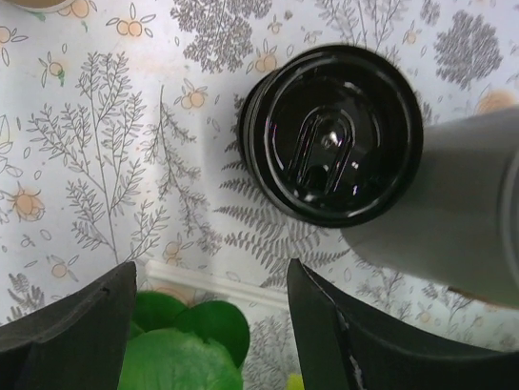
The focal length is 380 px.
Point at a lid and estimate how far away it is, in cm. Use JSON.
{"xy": [333, 141], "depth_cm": 19.8}
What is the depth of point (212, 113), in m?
0.263
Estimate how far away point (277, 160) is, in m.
0.192
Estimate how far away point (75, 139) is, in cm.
24.7
